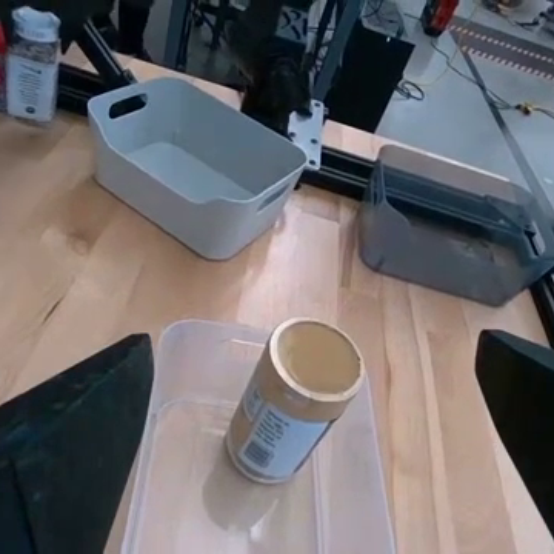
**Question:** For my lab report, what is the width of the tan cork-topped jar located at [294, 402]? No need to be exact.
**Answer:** ~5 cm.

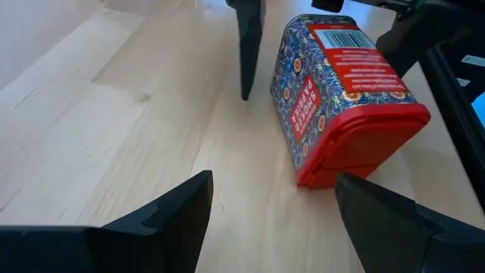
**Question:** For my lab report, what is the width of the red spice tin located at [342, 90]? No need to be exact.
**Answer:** ~9 cm.

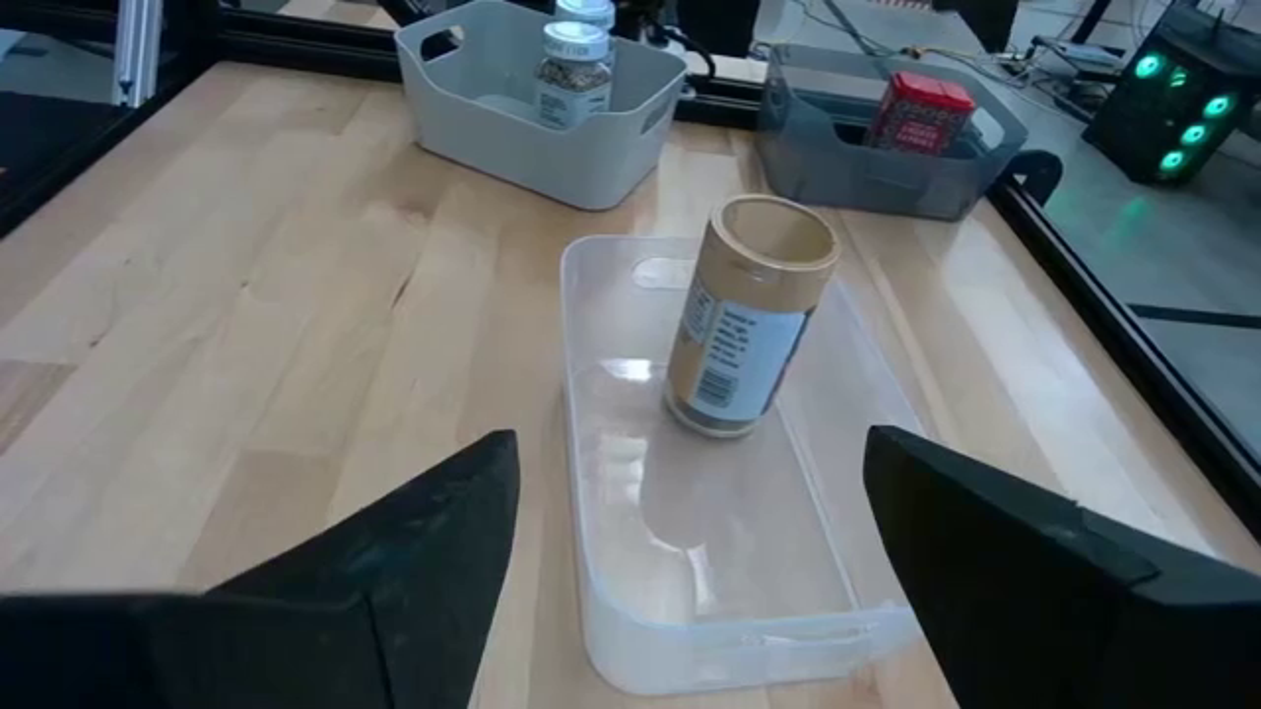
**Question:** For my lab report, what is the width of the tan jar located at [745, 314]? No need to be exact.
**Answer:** ~6 cm.

